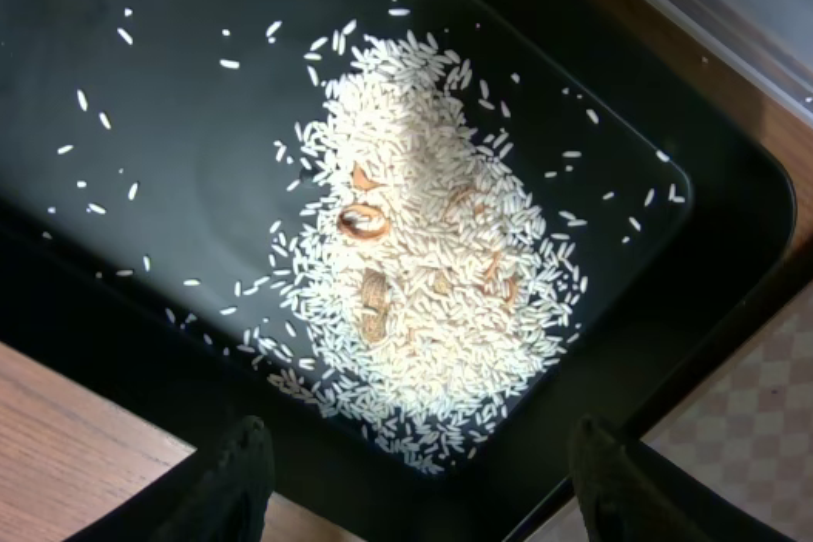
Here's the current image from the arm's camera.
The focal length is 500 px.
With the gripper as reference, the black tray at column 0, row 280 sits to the left.
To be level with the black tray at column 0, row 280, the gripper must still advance 8.2 cm.
